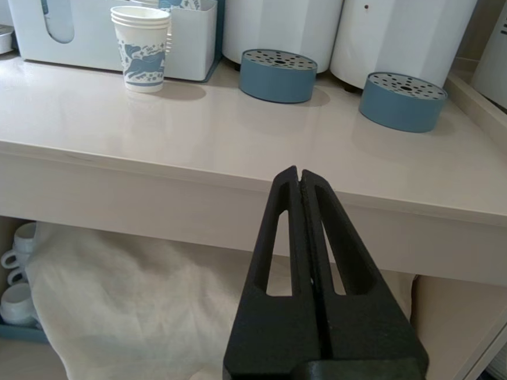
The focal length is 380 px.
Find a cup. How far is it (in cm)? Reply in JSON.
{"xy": [140, 22], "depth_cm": 47.5}
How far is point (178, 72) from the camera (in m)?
0.584
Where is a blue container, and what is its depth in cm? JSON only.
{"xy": [402, 104], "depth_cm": 52.7}
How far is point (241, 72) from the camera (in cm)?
58.6
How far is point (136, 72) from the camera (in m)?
0.514
